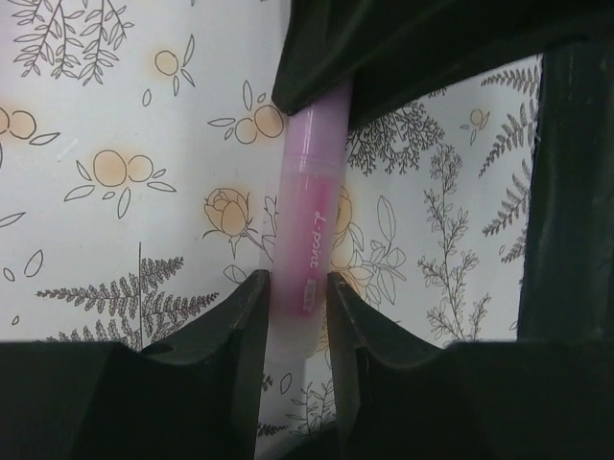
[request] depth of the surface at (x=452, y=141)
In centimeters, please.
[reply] That's 17.6 centimeters.
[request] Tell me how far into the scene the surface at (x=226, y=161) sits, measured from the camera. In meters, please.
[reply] It's 0.144 meters away.
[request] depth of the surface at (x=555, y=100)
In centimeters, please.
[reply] It's roughly 19.3 centimeters from the lens.
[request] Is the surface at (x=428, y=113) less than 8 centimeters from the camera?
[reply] no
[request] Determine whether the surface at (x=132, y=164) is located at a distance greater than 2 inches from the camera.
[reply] yes
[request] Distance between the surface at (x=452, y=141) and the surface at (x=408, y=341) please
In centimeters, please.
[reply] Straight line: 12.7 centimeters.
